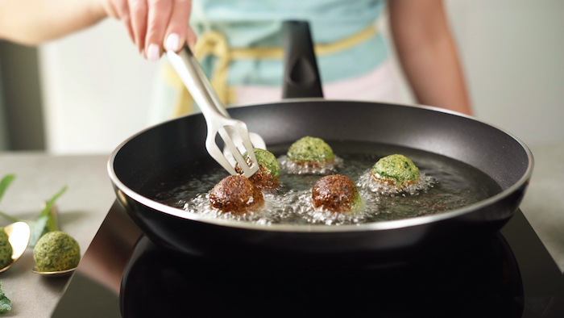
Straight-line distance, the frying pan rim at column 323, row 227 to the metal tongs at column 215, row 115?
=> 6.6 inches
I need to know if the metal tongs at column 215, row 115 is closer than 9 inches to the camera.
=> no
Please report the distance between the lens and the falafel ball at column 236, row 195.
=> 20.4 inches
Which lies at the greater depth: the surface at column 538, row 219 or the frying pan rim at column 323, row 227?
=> the surface at column 538, row 219
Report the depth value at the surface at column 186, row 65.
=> 22.8 inches
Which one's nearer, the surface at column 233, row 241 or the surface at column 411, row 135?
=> the surface at column 233, row 241
